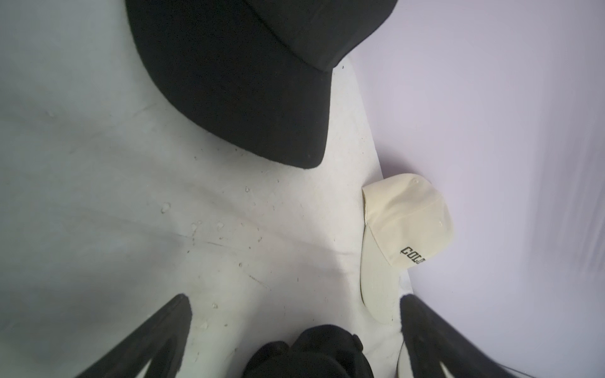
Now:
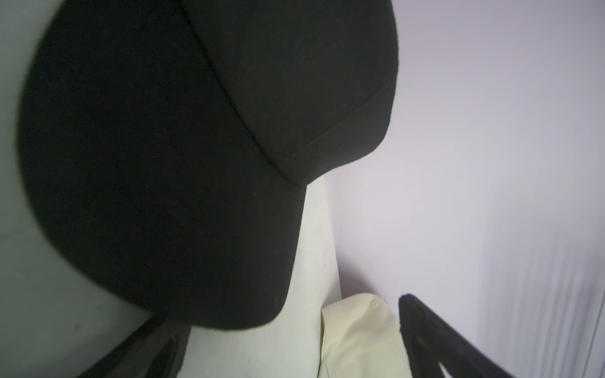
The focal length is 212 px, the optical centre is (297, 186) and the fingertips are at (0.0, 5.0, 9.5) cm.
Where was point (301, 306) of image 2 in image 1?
[341, 181]
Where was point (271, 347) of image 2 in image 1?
[317, 202]
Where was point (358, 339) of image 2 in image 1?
[398, 208]
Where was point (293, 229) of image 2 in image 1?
[321, 106]
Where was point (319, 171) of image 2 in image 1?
[338, 57]
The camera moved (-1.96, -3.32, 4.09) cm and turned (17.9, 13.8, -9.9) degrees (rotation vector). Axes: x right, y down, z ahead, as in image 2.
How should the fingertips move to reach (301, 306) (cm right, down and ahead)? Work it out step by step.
Match in image 1: (341, 181)
Lens distortion: small, but non-square pixels can throw off triangulation
Depth ≈ 20.9 cm
Right of the camera ≈ 0.4 cm
Down from the camera ≈ 11.2 cm
From the fingertips = (right, down, depth) - fingertips = (0.4, 11.2, 20.9) - (0.0, 5.0, 9.5) = (0.4, 6.2, 11.4) cm
Is that point where the fingertips would close? no
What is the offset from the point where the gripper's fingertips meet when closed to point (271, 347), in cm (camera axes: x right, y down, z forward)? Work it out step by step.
Match in image 1: (317, 202)
Lens distortion: small, but non-square pixels can throw off triangulation
Depth ≈ 15.9 cm
Right of the camera ≈ -2.0 cm
Down from the camera ≈ 11.4 cm
From the fingertips = (right, down, depth) - fingertips = (-2.0, 11.4, 15.9) - (0.0, 5.0, 9.5) = (-2.0, 6.4, 6.4) cm
Is that point where the fingertips would close? no
